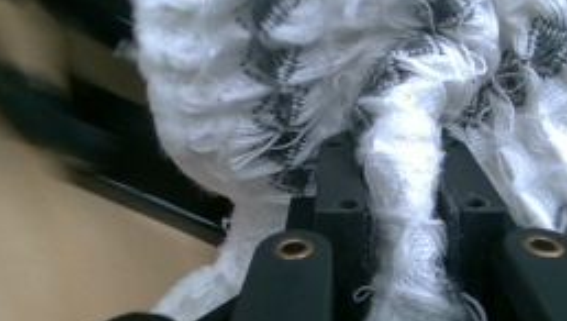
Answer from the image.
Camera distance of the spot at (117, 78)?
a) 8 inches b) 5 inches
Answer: a)
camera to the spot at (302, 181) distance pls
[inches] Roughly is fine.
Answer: 4 inches
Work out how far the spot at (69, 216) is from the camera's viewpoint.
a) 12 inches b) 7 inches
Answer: b)
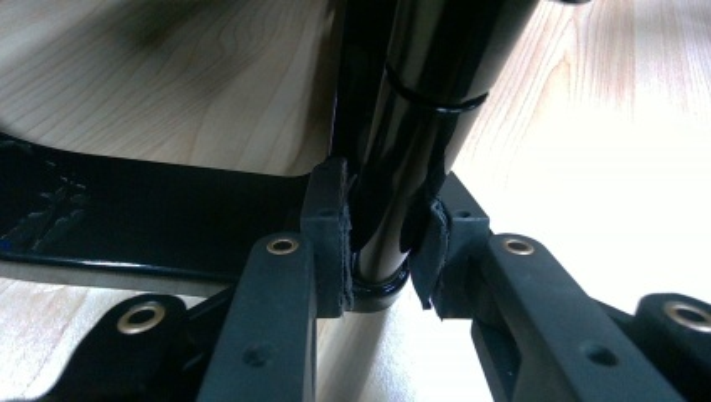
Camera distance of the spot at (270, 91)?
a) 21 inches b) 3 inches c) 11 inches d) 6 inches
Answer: d)
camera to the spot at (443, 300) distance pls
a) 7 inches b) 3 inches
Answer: b)
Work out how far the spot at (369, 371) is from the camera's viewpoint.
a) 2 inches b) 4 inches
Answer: b)
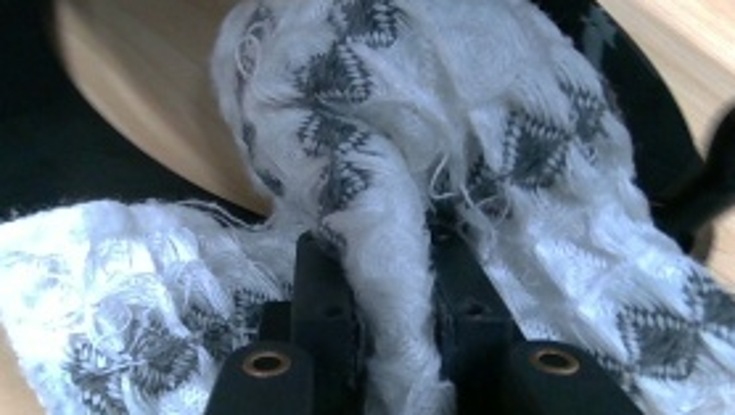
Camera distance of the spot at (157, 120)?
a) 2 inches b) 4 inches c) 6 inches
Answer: c)
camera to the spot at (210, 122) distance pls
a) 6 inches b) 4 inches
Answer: a)
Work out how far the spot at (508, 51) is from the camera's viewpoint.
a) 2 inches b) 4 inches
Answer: b)
